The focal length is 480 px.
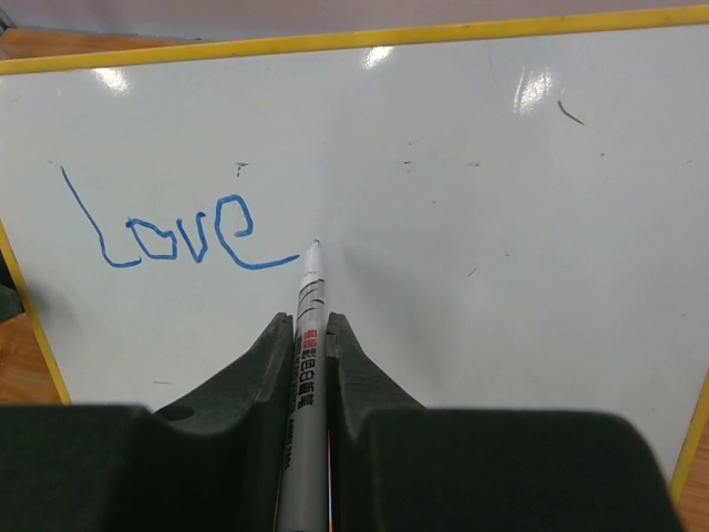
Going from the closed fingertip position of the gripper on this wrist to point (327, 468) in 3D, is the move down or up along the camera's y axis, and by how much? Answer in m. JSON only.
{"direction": "down", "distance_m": 0.021}

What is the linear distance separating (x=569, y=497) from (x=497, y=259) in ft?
0.609

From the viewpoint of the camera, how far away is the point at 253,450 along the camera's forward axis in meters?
0.068

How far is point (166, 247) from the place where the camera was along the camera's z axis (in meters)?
0.225

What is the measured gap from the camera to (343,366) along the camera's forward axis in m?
0.100

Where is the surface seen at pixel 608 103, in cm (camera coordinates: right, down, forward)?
(9.4, -6.0, 18.0)

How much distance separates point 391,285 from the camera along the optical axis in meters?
0.221

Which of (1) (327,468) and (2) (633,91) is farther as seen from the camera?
(2) (633,91)

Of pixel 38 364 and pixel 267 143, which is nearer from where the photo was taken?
pixel 267 143

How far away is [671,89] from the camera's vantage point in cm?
17.6

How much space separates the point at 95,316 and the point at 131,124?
10.6cm

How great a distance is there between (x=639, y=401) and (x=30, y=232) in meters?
0.308

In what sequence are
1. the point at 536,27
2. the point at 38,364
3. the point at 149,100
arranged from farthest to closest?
the point at 38,364 > the point at 149,100 > the point at 536,27

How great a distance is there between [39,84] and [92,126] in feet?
0.089

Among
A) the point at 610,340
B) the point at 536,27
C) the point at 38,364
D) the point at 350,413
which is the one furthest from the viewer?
the point at 38,364

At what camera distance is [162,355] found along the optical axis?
0.252m

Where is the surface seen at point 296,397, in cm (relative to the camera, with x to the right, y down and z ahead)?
(-1.3, 3.0, 10.7)

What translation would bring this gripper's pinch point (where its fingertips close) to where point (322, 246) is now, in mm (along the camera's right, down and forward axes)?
(-1, -27, 68)

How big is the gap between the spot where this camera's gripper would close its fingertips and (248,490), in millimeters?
85

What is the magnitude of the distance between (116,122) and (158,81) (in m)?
0.028

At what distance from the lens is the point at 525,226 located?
0.202 m

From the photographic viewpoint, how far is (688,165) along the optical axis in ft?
0.611

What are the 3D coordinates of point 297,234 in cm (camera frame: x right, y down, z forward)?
(-2.6, -1.4, 21.6)

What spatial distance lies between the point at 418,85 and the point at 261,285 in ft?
0.374

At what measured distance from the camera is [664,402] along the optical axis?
9.08 inches

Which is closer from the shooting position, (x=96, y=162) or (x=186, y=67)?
(x=186, y=67)

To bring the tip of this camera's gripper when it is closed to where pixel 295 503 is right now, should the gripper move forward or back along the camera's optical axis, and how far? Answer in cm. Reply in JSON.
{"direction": "back", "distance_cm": 6.6}
